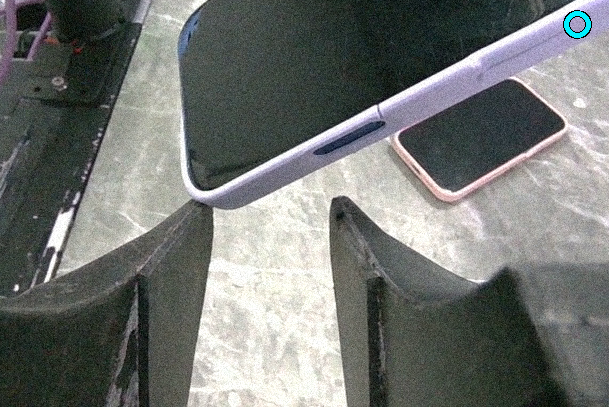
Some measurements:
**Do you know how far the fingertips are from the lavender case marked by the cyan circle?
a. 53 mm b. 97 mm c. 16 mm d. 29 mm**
b

